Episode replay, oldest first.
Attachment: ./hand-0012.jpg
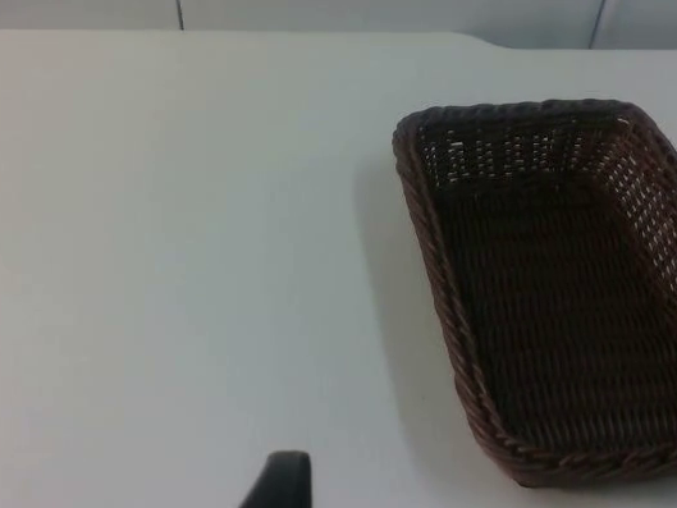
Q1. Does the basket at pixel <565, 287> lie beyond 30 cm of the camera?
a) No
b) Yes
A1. b

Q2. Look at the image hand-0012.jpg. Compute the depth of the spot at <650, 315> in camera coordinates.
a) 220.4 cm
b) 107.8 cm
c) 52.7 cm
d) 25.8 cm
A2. c

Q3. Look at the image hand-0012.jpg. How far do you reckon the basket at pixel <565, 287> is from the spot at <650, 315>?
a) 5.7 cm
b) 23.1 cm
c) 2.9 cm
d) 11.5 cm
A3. a

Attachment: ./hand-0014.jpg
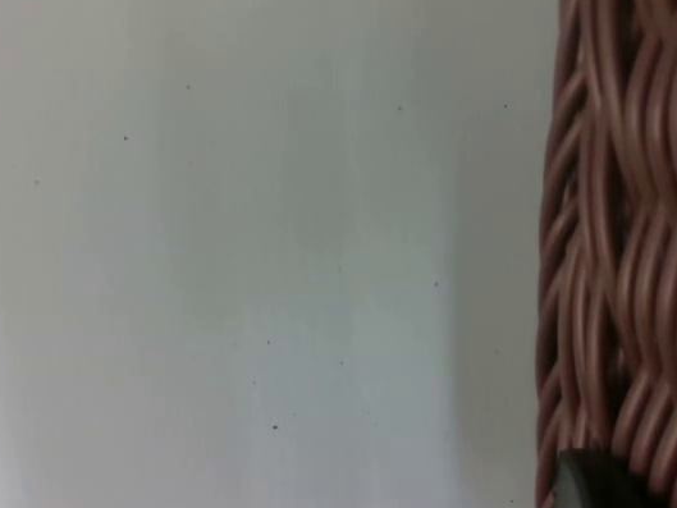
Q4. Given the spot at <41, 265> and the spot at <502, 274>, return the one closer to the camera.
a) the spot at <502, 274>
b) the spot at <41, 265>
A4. b

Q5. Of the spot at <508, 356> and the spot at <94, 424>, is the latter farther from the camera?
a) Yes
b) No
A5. b

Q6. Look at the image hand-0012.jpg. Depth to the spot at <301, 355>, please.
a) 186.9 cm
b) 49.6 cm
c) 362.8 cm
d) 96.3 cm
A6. b

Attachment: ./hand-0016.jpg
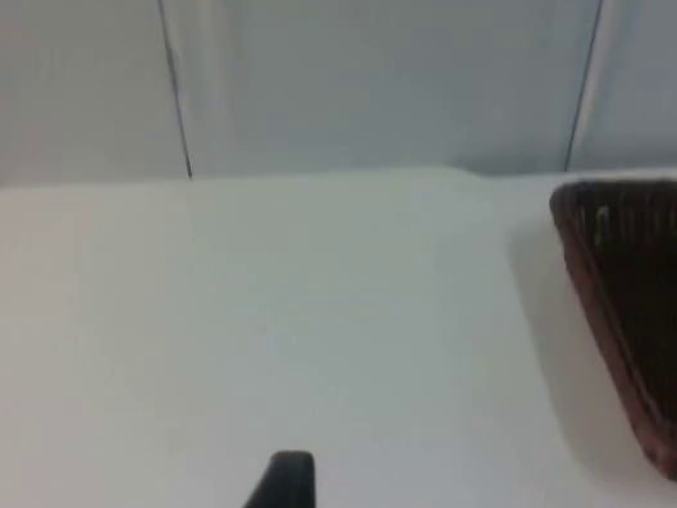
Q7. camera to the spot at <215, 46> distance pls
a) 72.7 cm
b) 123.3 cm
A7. a

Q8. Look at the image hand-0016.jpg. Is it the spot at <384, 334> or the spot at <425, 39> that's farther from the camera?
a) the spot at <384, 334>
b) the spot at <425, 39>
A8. b

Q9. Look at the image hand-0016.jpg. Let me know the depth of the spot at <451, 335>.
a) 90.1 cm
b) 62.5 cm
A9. b

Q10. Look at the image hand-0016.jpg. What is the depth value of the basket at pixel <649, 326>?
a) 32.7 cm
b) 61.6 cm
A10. b

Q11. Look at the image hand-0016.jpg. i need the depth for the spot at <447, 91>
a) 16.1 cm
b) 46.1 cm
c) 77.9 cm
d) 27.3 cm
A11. c

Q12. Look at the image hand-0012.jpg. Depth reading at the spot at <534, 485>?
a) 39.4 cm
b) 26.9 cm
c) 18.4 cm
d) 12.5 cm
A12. a

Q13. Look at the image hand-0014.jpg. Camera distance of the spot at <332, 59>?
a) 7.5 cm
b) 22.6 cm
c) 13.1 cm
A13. b

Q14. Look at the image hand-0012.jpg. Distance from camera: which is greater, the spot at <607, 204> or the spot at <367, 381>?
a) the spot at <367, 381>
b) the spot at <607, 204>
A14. b

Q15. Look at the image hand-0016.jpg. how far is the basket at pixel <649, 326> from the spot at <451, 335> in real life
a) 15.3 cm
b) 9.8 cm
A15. a

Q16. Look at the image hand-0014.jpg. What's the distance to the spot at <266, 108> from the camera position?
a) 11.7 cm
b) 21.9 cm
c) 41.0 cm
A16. b

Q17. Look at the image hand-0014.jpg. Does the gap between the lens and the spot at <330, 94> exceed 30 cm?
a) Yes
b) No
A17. b

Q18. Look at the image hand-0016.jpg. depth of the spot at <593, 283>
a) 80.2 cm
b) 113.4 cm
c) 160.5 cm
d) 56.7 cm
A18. d

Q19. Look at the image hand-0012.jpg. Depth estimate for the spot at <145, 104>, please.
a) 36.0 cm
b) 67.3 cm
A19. b

